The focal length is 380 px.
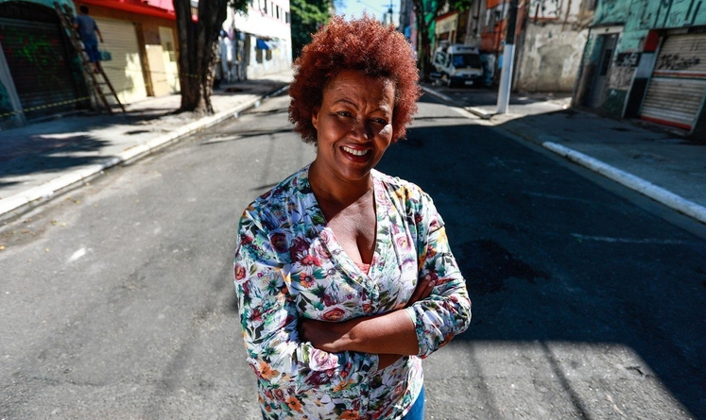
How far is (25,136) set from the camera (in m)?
9.43

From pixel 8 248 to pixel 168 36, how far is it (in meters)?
17.4

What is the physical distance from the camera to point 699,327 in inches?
120

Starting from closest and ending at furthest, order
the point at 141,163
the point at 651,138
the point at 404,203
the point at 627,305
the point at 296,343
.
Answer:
the point at 296,343, the point at 404,203, the point at 627,305, the point at 141,163, the point at 651,138

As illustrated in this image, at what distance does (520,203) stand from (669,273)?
2.03 metres

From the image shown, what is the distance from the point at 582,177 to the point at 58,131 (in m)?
12.4

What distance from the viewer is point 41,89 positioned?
11476mm

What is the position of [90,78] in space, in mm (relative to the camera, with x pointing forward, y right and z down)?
(12669, -8706, -4358)

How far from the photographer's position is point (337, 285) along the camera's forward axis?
49.4 inches

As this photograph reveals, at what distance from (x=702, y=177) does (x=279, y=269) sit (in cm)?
840

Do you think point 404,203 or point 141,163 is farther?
point 141,163

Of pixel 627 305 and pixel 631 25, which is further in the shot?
pixel 631 25

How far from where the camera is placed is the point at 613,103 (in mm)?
12585

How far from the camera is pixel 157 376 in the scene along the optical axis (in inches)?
105

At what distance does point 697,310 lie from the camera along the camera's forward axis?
128 inches

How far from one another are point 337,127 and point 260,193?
187 inches

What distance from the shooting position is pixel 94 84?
479 inches

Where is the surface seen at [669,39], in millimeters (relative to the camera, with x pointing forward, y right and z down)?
(10827, 9328, -5037)

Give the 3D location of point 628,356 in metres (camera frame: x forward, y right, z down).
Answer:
(2.77, 2.06, 1.10)

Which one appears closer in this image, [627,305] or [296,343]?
[296,343]

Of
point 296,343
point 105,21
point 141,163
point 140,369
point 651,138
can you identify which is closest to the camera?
point 296,343

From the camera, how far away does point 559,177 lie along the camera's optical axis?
6733 mm

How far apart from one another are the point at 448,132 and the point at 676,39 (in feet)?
23.7
